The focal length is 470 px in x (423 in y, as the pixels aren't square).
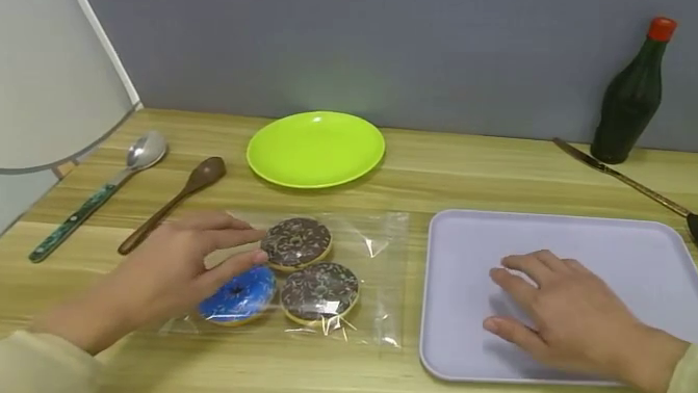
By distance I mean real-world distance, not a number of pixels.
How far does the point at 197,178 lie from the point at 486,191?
35.0 cm

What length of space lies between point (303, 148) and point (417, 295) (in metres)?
0.25

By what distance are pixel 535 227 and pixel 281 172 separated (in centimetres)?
31.7

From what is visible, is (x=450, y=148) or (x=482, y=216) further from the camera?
(x=450, y=148)

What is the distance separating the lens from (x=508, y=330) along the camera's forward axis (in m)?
0.39

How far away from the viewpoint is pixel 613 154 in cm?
60.3

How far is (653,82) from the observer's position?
1.699 feet

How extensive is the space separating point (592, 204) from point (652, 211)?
8.0cm

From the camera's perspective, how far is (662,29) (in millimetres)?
472

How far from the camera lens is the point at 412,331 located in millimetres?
452

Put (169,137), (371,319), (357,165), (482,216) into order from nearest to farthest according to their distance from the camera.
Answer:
1. (371,319)
2. (482,216)
3. (357,165)
4. (169,137)

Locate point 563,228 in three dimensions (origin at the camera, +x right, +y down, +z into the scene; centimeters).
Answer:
(24.9, 4.4, 51.7)

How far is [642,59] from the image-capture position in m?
0.51

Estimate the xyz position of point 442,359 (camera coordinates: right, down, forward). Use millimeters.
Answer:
(83, 161, 425)

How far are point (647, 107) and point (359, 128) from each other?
0.38 m

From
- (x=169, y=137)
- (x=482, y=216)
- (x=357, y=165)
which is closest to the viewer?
(x=482, y=216)

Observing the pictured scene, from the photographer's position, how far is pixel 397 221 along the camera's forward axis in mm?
553

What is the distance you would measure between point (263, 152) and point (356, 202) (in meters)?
0.14

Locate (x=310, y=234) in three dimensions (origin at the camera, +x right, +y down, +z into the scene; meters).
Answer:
(-0.038, 0.044, 0.522)

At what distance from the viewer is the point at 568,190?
571 mm

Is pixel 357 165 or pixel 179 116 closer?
pixel 357 165

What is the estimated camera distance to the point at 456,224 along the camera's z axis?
53.5 centimetres

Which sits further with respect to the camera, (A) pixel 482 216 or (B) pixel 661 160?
(B) pixel 661 160
